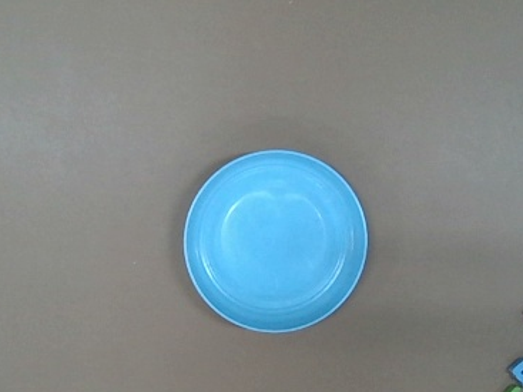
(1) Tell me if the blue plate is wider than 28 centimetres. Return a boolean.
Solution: False
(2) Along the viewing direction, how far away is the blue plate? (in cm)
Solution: 61.8
